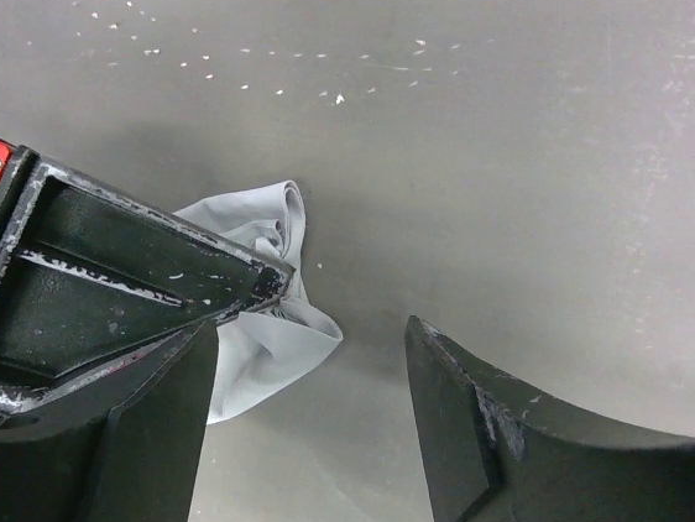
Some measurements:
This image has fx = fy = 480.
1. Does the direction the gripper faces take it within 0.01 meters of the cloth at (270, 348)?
no
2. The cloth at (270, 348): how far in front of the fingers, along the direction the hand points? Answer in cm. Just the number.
0.6
